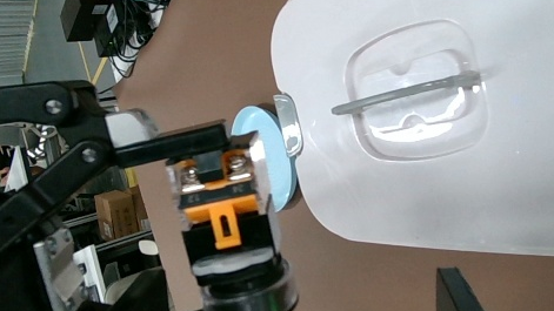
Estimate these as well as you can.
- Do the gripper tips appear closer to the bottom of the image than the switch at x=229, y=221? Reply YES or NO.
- YES
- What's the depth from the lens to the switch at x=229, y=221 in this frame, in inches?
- 7 in
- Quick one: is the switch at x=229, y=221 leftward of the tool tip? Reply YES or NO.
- YES
